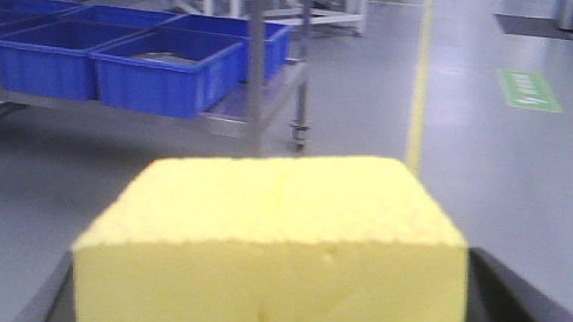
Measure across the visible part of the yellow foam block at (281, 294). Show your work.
True size ≈ 5.3 cm
Edge pixels: (75, 294), (466, 294)
Apparent size = 466 - 75 = 391 px
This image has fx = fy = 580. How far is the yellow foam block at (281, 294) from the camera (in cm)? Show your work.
Depth = focal length · true size / apparent size = 580 · 5.3 / 391 = 7.9 cm
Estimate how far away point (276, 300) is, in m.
0.08
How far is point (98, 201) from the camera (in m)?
2.04
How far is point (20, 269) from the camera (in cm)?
168.7
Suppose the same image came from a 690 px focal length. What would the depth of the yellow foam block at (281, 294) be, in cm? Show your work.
Depth = focal length · true size / apparent size = 690 · 5.3 / 391 = 9.4 cm
